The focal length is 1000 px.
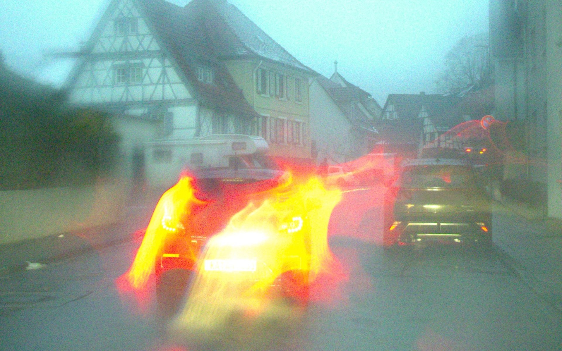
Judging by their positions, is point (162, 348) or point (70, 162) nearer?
point (162, 348)

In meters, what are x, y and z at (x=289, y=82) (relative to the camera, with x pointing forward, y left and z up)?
(62.08, -0.64, 5.51)

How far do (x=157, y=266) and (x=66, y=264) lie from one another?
650 centimetres

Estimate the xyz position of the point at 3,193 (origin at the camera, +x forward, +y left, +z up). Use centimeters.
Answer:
(1748, 481, -37)

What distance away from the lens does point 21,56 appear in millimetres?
21248

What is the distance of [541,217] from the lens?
980 inches

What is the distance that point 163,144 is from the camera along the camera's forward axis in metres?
45.2

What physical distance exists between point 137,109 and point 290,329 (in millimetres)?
43557

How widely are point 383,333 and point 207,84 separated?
43.4m

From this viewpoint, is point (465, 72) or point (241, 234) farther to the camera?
point (465, 72)

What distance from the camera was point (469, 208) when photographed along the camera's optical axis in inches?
655

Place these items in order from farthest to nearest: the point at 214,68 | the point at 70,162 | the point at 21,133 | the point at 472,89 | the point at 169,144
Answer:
the point at 214,68, the point at 169,144, the point at 472,89, the point at 70,162, the point at 21,133

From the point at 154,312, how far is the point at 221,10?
5211 centimetres

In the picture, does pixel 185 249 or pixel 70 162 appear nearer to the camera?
pixel 185 249

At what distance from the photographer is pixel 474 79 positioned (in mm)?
41521

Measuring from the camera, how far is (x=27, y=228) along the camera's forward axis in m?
18.7

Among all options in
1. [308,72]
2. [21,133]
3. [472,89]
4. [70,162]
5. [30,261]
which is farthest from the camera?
[308,72]

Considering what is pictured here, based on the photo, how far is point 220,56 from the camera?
5467cm

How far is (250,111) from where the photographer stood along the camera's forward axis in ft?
181

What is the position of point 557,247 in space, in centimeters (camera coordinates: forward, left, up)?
(1701, -472, -127)

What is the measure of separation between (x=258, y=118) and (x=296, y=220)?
158ft

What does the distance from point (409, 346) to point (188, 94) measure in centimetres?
4315

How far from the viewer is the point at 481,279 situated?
536 inches
